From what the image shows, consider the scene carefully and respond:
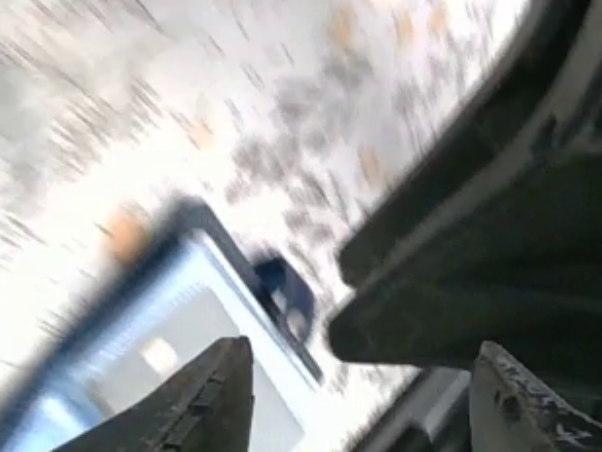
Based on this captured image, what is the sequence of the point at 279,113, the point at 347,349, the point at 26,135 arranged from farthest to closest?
the point at 279,113 > the point at 26,135 > the point at 347,349

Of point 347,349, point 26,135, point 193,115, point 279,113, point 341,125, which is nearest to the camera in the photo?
point 347,349

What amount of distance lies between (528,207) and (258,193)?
179 mm

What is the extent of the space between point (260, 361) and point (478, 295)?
0.450 ft

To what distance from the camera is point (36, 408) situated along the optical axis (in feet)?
0.871

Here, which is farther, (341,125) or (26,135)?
(341,125)

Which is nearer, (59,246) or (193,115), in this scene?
(59,246)

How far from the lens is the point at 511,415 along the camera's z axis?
0.106 m

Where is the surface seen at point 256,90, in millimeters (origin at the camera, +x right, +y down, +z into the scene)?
(-17, -53, 332)

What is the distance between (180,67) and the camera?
306 millimetres

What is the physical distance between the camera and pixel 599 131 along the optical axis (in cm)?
15.6

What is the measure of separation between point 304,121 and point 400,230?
0.479 feet

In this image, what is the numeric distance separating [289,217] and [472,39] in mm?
162

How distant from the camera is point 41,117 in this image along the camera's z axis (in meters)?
0.268

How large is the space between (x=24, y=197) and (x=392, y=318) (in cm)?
13.1

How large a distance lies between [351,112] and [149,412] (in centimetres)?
28.1

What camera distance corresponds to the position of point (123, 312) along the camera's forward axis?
280 millimetres

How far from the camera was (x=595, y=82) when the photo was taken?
0.149 meters

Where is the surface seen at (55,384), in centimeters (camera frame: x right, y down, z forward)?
(-7.7, 5.0, 26.9)

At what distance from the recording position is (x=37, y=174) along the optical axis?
26.8 cm

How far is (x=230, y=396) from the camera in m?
0.130

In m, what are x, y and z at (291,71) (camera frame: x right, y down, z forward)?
(-0.003, -0.063, 0.346)

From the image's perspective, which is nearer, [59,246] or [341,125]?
[59,246]
